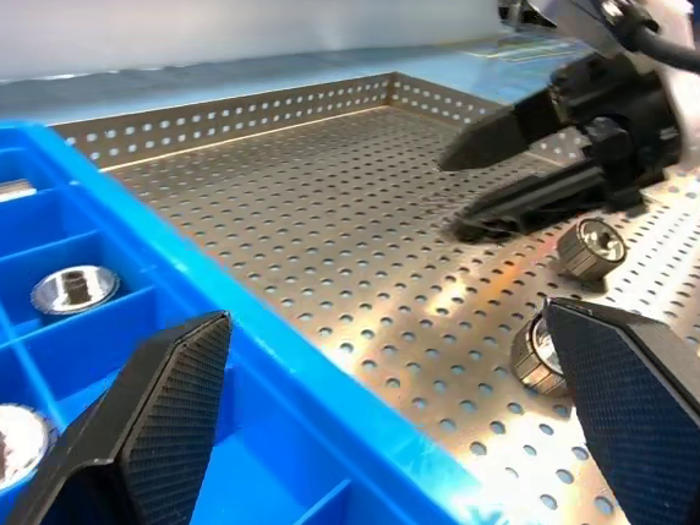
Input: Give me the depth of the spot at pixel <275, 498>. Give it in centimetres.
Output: 16.6
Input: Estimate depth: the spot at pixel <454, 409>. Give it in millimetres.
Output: 219
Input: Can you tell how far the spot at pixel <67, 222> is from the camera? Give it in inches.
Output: 9.7
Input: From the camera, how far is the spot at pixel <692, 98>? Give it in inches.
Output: 7.5
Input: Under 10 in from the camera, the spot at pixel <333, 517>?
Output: yep
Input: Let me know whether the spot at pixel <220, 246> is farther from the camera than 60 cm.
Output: nope
